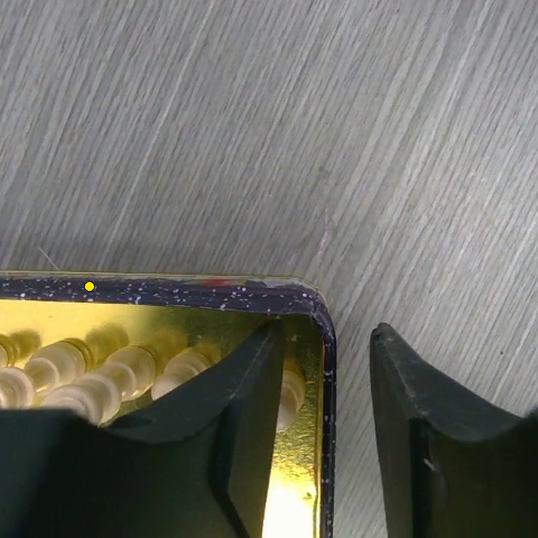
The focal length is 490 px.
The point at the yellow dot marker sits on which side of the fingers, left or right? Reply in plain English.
To reach the point at the yellow dot marker, the hand has to go left.

